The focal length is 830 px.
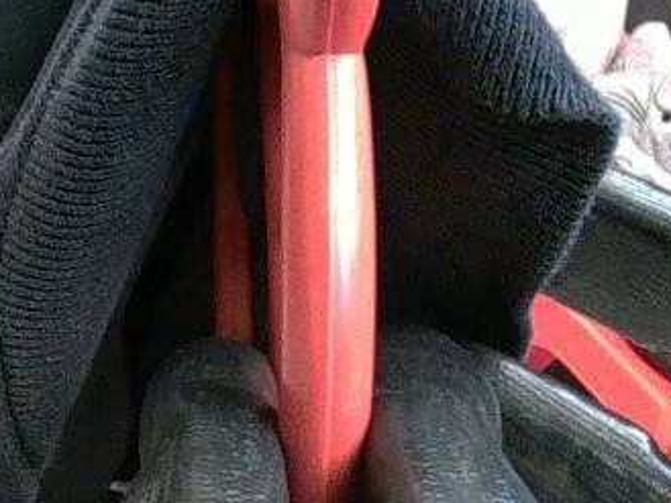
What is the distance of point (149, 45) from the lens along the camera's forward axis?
7.7 centimetres

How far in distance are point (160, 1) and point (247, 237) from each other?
0.098 feet

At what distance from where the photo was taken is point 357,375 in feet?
0.238

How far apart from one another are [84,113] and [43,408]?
0.032 metres

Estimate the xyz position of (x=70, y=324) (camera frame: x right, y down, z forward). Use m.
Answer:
(-0.028, 0.008, 0.084)

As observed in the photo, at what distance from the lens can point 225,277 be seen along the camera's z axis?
9.6cm

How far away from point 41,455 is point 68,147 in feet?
0.115

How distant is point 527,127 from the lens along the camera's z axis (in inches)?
3.44

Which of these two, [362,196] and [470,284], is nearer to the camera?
[362,196]

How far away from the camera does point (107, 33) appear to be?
75 mm

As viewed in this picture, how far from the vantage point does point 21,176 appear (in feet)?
0.261

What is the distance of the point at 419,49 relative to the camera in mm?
86

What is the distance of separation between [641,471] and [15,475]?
7.4 centimetres

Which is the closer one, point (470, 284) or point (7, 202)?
point (7, 202)

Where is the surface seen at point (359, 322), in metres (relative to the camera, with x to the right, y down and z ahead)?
(0.002, 0.006, 0.073)

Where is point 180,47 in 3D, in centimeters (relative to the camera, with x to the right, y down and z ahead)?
(-1.5, -1.9, 7.9)

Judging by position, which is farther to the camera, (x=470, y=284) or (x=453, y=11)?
(x=470, y=284)

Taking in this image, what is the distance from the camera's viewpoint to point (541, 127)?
8.7 centimetres

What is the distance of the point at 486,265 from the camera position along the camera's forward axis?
10.2 cm

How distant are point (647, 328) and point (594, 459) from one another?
0.186ft

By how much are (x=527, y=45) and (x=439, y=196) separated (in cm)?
2.0
